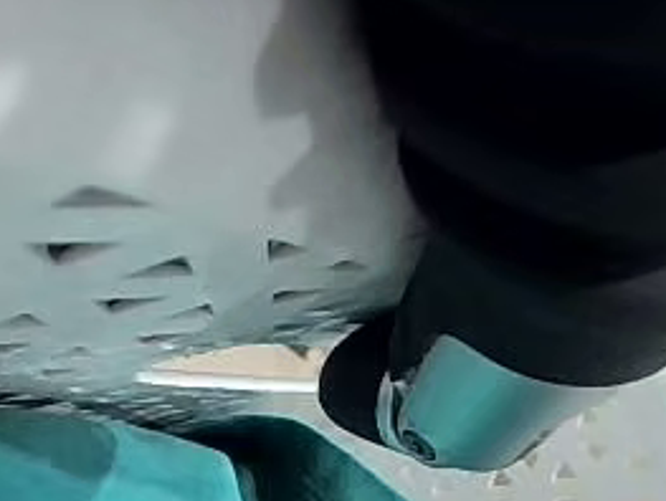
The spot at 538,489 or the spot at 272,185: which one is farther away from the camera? The spot at 538,489 is the more distant one.
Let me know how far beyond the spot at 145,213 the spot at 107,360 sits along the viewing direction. Roughly 41mm.
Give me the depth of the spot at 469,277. Approximately 76mm.
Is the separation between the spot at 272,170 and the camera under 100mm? yes
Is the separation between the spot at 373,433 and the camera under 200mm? yes
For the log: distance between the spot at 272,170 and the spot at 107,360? Looks like 52mm.
